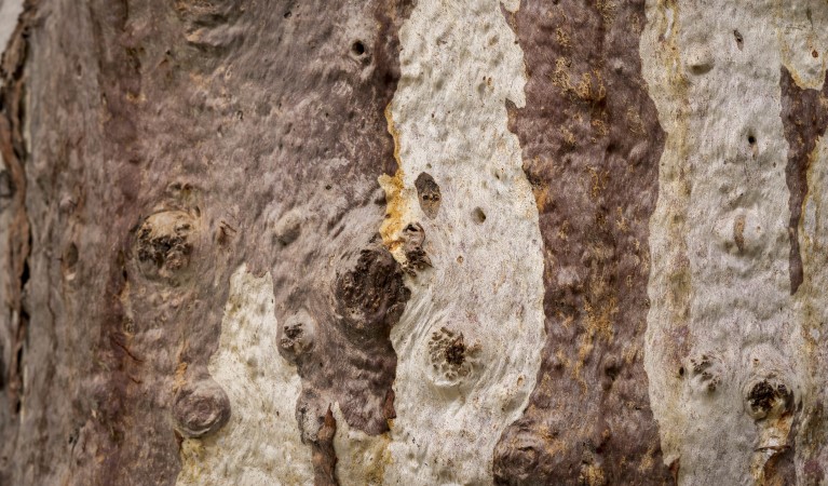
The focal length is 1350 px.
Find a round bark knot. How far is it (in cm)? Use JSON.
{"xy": [371, 292], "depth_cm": 88.3}
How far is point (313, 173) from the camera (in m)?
0.925
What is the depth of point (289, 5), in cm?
94.7
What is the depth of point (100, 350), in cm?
97.1
